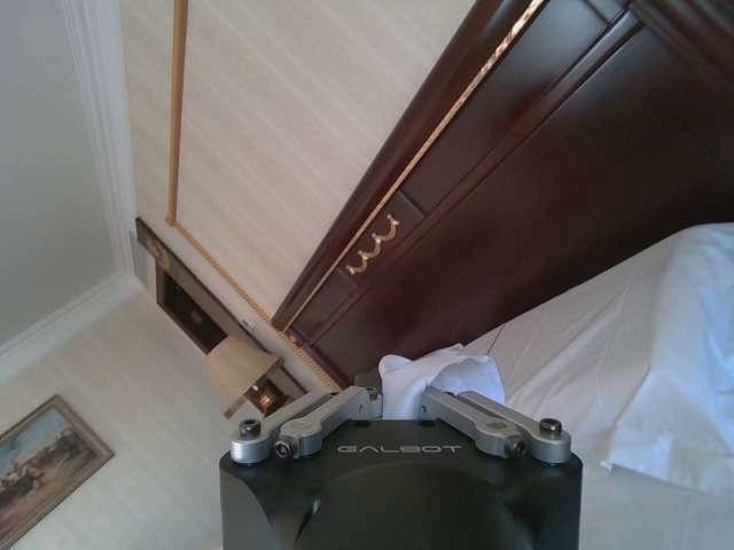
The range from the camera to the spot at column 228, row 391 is 2.38 meters.
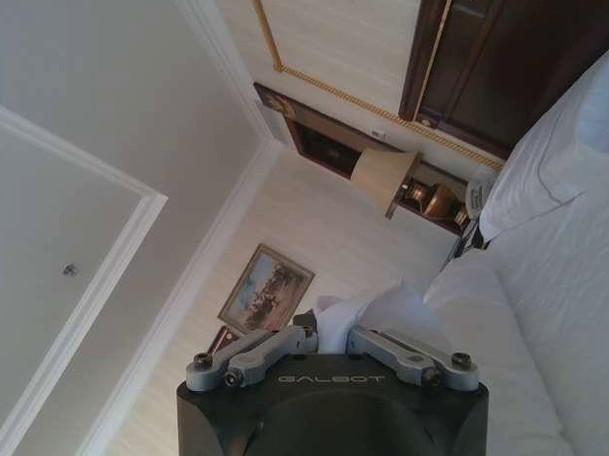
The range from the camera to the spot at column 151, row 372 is 3.63 meters.
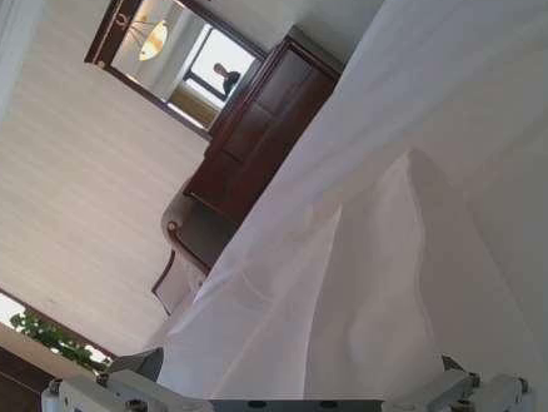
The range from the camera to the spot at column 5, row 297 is 4.36 meters.
